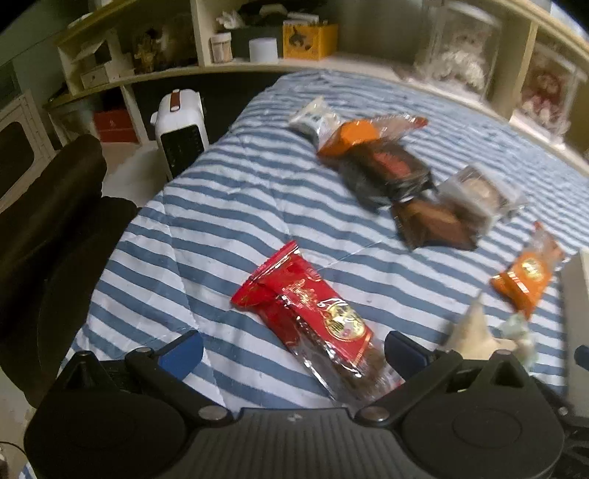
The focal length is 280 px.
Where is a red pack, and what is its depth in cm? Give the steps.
Position in the image: (297, 305)
Endpoints: (295, 355), (350, 307)
Size in the image = √((350 - 295)² + (355 - 307)²) = 73 px
Actual size ≈ 4.7 cm
Distance = focal length × actual size / size in the image = 280 × 4.7 / 73 = 18.0 cm
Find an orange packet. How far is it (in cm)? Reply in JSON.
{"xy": [524, 282], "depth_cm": 19.3}
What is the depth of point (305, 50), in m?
0.481
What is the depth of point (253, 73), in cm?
51.8
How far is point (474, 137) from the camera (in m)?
0.334
